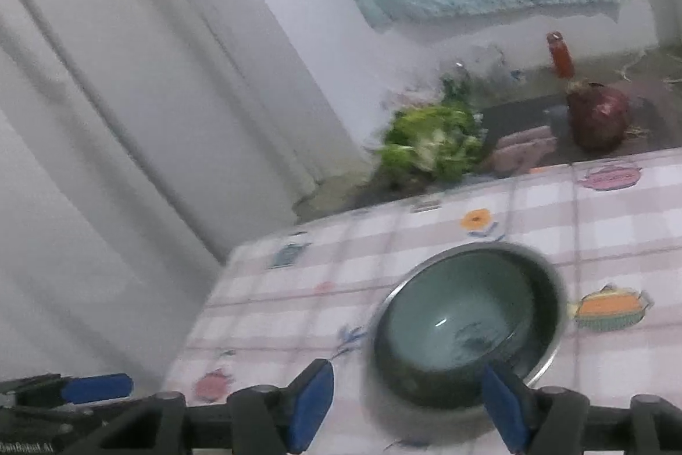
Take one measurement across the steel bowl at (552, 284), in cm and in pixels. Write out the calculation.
Actual size ≈ 16.5 cm
Edges: (368, 365), (563, 288)
Size in the image = √((563 − 368)² + (365 − 288)²) = 210 px
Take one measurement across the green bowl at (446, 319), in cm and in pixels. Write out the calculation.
Actual size ≈ 16.5 cm
Edges: (368, 367), (563, 287)
Size in the image = √((563 − 368)² + (367 − 287)²) = 211 px
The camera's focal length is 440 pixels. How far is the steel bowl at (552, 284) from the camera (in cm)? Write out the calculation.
Depth = focal length × actual size / size in the image = 440 × 16.5 / 210 = 34.6 cm
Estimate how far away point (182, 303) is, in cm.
140.5
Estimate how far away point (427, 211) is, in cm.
54.6
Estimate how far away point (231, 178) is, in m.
1.590
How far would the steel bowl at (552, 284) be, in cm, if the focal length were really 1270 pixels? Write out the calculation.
Depth = focal length × actual size / size in the image = 1270 × 16.5 / 210 = 99.8 cm
